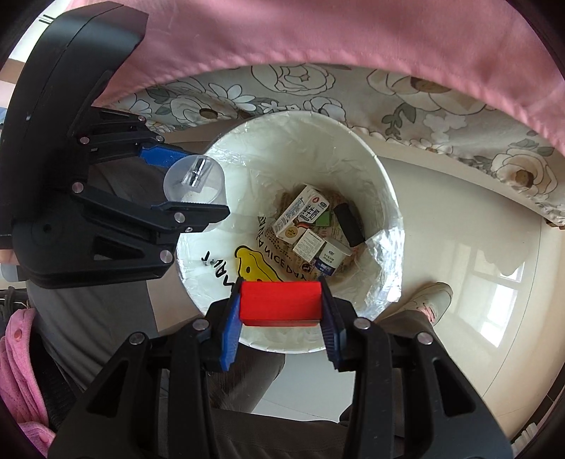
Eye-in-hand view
Query: For this image, is the camera closer to pixel column 449, row 260 or not, when compared with pixel column 209, row 218? True or false?
Result: False.
Query: distance from pixel column 209, row 218 to pixel column 279, row 98?
Result: roughly 13.1 cm
Query: From this vantage point, how far off is pixel column 430, row 197?
Result: Approximately 38.9 cm.
Query: Depth of pixel column 229, row 60 from the viewer?
Result: Close to 9.8 cm.
Query: Find the depth of pixel column 158, row 63.
Result: Estimated at 9.8 cm.
